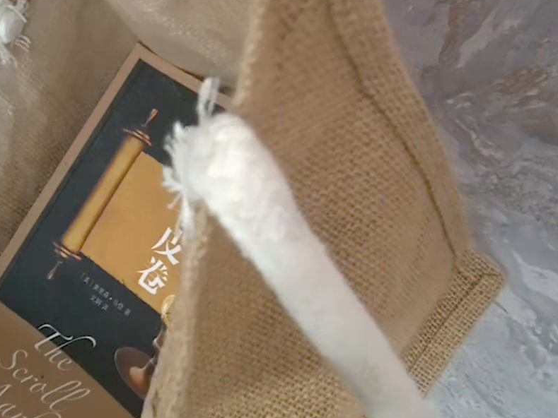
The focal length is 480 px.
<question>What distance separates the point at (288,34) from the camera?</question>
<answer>Around 9.0 centimeters</answer>
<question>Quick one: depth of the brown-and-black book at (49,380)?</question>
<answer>Around 21.0 centimeters</answer>
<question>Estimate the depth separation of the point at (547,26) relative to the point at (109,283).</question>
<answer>Around 11.0 centimeters</answer>
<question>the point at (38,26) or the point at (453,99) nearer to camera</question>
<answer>The point at (38,26)</answer>
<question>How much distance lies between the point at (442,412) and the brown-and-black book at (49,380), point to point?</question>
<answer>Around 19.9 centimeters</answer>
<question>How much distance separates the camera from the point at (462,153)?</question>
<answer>Around 31.5 centimeters</answer>
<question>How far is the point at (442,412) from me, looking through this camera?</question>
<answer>Around 26.4 centimeters</answer>
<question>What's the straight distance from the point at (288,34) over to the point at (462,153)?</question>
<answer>Around 24.6 centimeters</answer>
